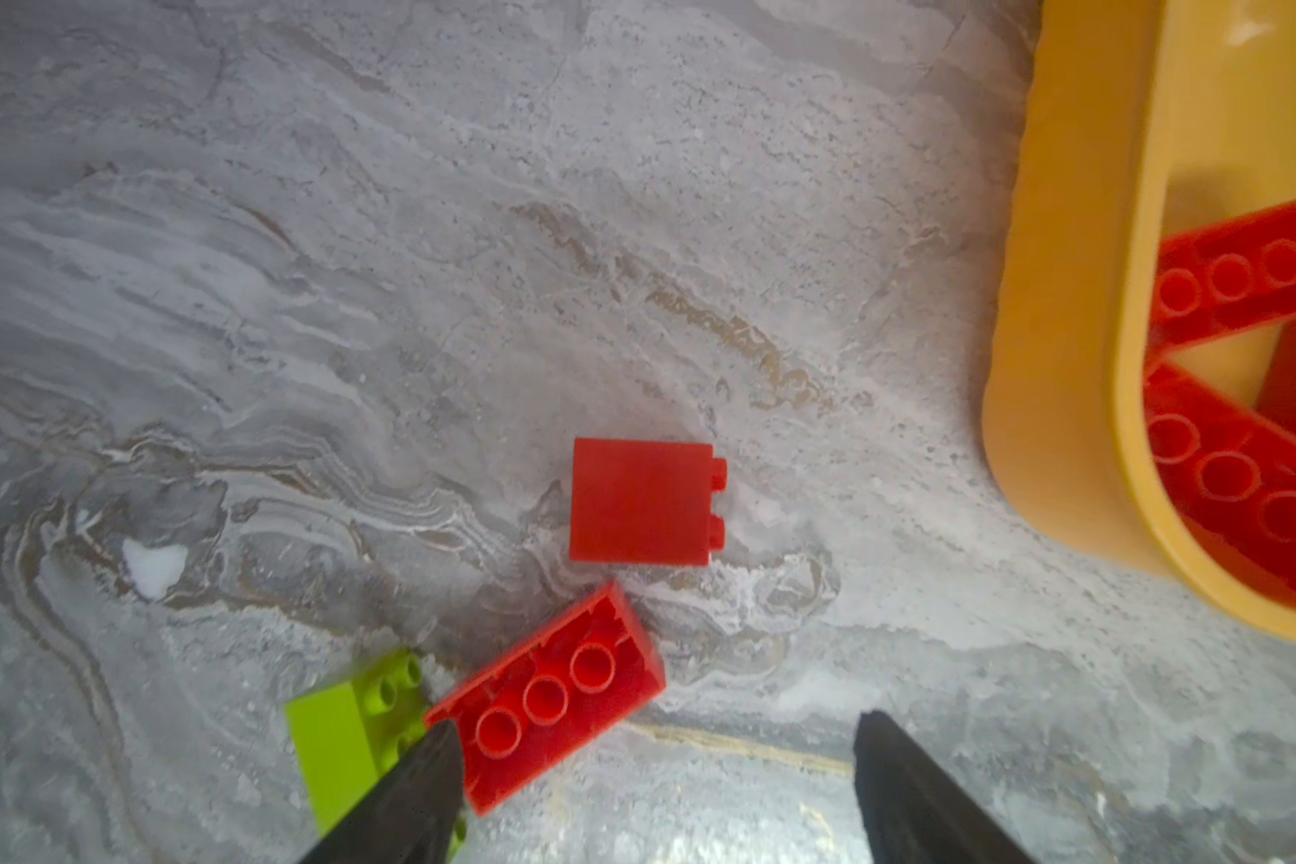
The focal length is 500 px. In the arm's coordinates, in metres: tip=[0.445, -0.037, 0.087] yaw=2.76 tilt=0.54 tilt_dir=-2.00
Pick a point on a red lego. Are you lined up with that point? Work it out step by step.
Red lego: at (640, 517)
Going straight down, the gripper lands at: (656, 650)
Offset right in the picture ~ -0.005 m
Offset up in the picture ~ 0.037 m
Picture right, in the arm's axes = (cos(yaw), sin(yaw)) = (cos(2.76), sin(2.76)) = (-0.928, 0.372)
Picture up, in the arm's axes = (-sin(yaw), cos(yaw)) = (-0.372, -0.928)
Move = offset right * picture right + offset up * picture up = -0.005 * (-0.928, 0.372) + 0.037 * (-0.372, -0.928) = (-0.009, -0.036) m
Target = tip + move = (0.445, -0.037) + (-0.009, -0.036) = (0.436, -0.073) m
Distance to move = sqrt((-0.009)**2 + (-0.036)**2) = 0.037 m
Lined up (within 0.02 m)? 0.037 >= 0.02, so no
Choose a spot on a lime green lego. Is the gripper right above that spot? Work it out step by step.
Lime green lego: at (354, 721)
Going straight down, the gripper lands at: (656, 650)
Offset right in the picture ~ -0.081 m
Offset up in the picture ~ -0.013 m
Picture right, in the arm's axes = (cos(yaw), sin(yaw)) = (cos(2.76), sin(2.76)) = (-0.928, 0.372)
Picture up, in the arm's axes = (-sin(yaw), cos(yaw)) = (-0.372, -0.928)
Move = offset right * picture right + offset up * picture up = -0.081 * (-0.928, 0.372) + (-0.013) * (-0.372, -0.928) = (0.080, -0.018) m
Target = tip + move = (0.445, -0.037) + (0.080, -0.018) = (0.525, -0.055) m
Distance to move = sqrt(0.080**2 + (-0.018)**2) = 0.082 m
Lined up (within 0.02 m)? 0.082 >= 0.02, so no
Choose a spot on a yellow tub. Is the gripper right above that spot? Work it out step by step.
Yellow tub: at (1205, 109)
Going straight down, the gripper lands at: (656, 650)
Offset right in the picture ~ 0.188 m
Offset up in the picture ~ 0.165 m
Picture right, in the arm's axes = (cos(yaw), sin(yaw)) = (cos(2.76), sin(2.76)) = (-0.928, 0.372)
Picture up, in the arm's axes = (-sin(yaw), cos(yaw)) = (-0.372, -0.928)
Move = offset right * picture right + offset up * picture up = 0.188 * (-0.928, 0.372) + 0.165 * (-0.372, -0.928) = (-0.236, -0.083) m
Target = tip + move = (0.445, -0.037) + (-0.236, -0.083) = (0.209, -0.120) m
Distance to move = sqrt((-0.236)**2 + (-0.083)**2) = 0.250 m
Lined up (within 0.02 m)? 0.250 >= 0.02, so no
